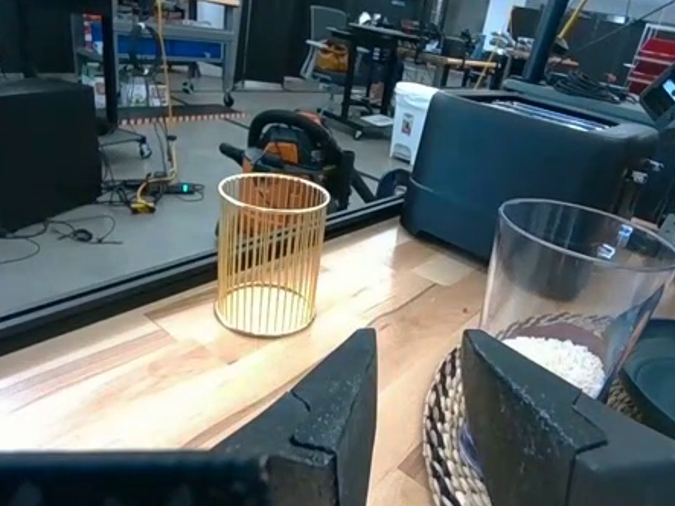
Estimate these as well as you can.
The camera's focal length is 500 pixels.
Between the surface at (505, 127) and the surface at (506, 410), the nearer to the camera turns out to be the surface at (506, 410).
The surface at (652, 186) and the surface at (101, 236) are 2240 mm apart.
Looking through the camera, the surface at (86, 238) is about 2232 mm away.
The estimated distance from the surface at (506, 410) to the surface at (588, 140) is 431 mm.
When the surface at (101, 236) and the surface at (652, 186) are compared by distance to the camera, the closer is the surface at (652, 186).
